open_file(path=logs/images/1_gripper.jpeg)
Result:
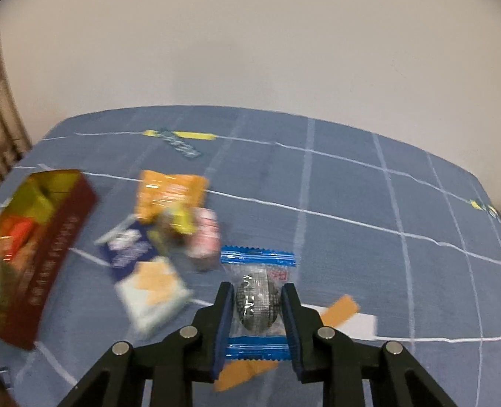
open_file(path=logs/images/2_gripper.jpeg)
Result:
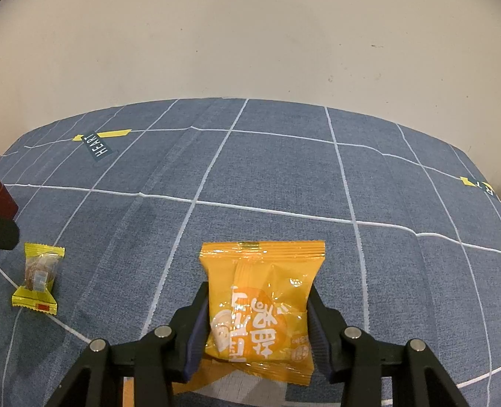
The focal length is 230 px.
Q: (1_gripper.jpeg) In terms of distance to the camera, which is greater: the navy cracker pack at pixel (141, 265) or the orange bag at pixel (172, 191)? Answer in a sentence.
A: Given the navy cracker pack at pixel (141, 265) and the orange bag at pixel (172, 191), the farther one from the lens is the orange bag.
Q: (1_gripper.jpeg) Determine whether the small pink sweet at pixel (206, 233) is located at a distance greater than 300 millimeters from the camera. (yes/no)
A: No.
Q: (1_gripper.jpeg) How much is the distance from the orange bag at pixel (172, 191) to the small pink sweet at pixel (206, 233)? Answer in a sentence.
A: The actual distance between the orange bag at pixel (172, 191) and the small pink sweet at pixel (206, 233) is close to 69 millimeters.
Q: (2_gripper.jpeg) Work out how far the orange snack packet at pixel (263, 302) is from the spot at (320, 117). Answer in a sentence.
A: Measured point to point, the orange snack packet at pixel (263, 302) and the spot at (320, 117) are 286 millimeters apart.
